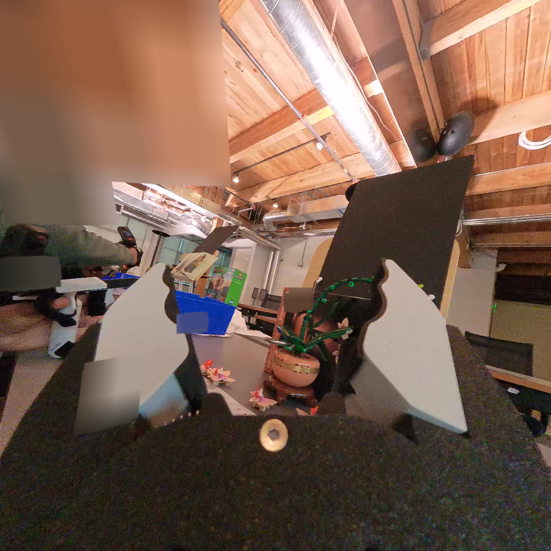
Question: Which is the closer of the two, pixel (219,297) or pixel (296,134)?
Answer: Pixel (219,297)

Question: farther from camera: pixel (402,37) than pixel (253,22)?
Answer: No

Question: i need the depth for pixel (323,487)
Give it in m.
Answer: 0.04 meters

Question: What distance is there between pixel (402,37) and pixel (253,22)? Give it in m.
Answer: 1.44 meters

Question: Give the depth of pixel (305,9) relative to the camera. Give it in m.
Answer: 1.51 meters

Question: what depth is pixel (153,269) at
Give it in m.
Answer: 0.11 meters

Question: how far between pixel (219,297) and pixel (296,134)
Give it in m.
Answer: 3.32 meters

